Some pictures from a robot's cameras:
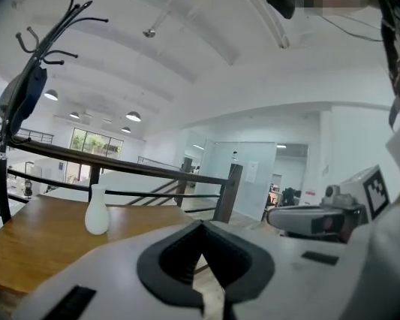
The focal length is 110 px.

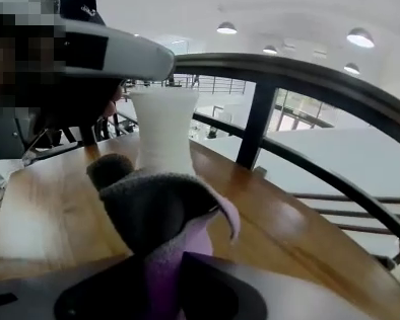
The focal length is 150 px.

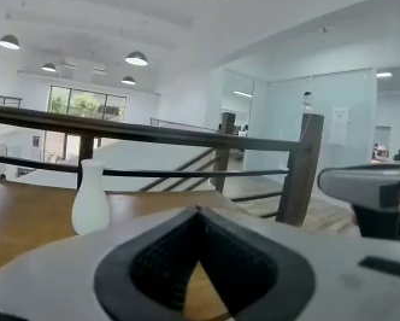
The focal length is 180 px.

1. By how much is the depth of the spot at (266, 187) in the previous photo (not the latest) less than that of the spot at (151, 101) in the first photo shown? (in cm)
396cm
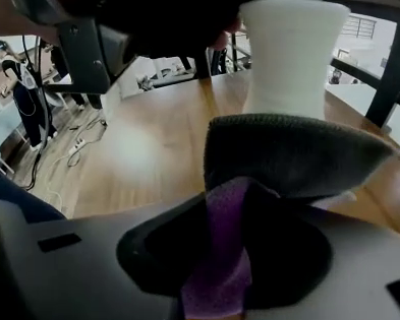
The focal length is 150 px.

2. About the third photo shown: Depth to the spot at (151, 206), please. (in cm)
69cm
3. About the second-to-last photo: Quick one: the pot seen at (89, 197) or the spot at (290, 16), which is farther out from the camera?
the spot at (290, 16)
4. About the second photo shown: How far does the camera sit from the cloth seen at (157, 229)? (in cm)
9cm
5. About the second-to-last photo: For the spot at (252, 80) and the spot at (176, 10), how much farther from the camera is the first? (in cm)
89cm
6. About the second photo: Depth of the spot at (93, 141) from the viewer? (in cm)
45cm
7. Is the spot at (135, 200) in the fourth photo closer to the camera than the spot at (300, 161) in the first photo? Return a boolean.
true
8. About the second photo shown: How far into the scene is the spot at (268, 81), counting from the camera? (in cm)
39cm
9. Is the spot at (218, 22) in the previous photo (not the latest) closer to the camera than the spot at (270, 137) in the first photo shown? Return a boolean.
true
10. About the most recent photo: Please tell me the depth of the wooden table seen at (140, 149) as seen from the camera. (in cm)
32cm
